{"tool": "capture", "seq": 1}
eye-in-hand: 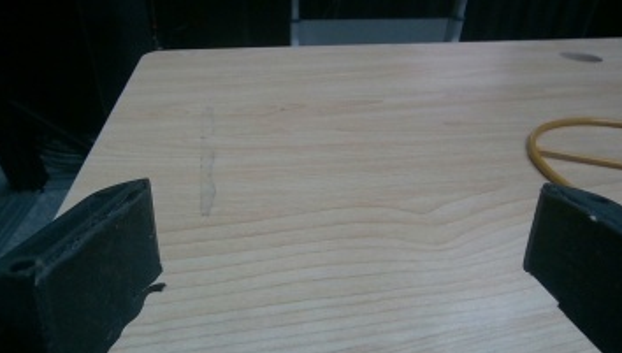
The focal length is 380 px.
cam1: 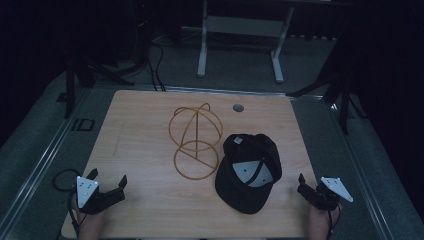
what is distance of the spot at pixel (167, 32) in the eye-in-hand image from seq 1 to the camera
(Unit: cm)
185.6 cm, roughly.
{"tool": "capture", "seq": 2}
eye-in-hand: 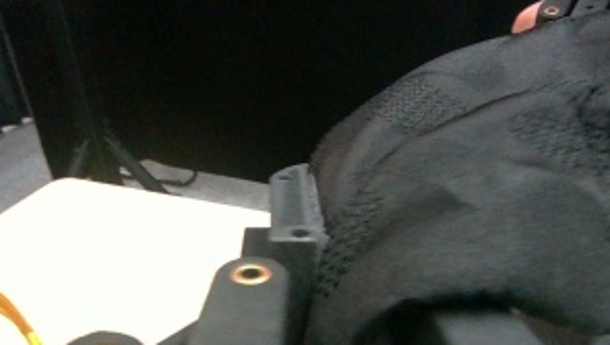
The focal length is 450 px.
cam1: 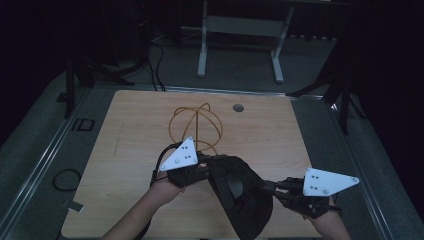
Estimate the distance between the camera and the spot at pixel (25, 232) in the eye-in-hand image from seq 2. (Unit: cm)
The spot at pixel (25, 232) in the eye-in-hand image from seq 2 sits about 51.8 cm away.
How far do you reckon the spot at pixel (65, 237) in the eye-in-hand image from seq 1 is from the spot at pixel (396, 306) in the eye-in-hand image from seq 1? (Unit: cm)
~13.4 cm
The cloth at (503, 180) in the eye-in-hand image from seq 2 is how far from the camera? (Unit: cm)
The depth is 7.6 cm.
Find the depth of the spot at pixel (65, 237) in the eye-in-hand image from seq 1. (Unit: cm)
Somewhere near 6.3 cm.
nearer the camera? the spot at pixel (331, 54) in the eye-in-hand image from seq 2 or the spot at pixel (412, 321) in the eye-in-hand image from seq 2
The spot at pixel (412, 321) in the eye-in-hand image from seq 2, it seems.
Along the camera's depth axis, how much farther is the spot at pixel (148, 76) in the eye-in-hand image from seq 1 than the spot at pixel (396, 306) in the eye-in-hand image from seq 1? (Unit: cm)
23.8 cm, approximately.
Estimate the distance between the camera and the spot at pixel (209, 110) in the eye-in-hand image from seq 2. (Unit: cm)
Estimated at 149.6 cm.
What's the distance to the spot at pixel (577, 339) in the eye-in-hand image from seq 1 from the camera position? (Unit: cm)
The depth is 15.1 cm.
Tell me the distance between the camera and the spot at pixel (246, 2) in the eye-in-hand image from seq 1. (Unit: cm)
The spot at pixel (246, 2) in the eye-in-hand image from seq 1 sits about 163.3 cm away.
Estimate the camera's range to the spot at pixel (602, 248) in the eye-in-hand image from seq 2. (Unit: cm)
It's 7.6 cm away.
